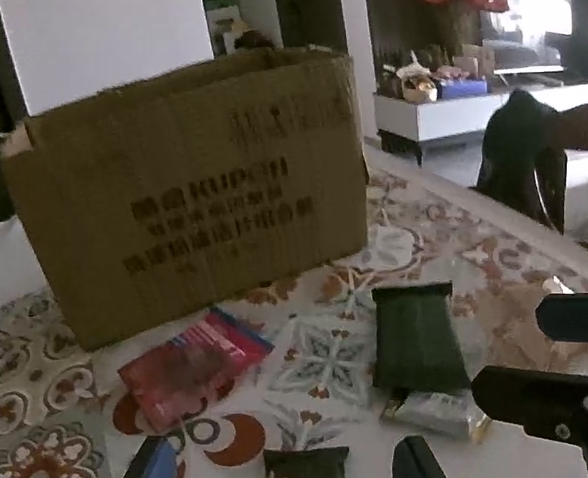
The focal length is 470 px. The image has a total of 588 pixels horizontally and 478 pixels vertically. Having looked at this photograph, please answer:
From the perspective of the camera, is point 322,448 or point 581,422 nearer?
point 581,422

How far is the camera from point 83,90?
125.3cm

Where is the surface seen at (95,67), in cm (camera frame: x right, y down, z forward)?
(-57.6, -53.4, 124.4)

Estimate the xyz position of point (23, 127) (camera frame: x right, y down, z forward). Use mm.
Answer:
(-218, -101, 331)

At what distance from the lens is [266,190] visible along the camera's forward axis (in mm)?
302

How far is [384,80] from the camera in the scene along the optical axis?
8.057 ft

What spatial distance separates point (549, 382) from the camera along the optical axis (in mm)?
108

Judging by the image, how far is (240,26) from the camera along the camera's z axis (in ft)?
12.287

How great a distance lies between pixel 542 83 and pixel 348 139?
301.0 cm

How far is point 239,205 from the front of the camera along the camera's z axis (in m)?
0.300

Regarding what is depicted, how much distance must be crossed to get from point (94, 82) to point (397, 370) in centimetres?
133.3

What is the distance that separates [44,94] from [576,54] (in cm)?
355.1

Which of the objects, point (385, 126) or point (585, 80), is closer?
point (385, 126)

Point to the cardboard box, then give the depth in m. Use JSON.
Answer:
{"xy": [191, 190], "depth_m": 0.280}

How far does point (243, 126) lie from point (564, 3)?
144.62 inches

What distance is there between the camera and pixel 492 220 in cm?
38.1

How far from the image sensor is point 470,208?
404 millimetres

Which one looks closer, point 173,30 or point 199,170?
point 199,170
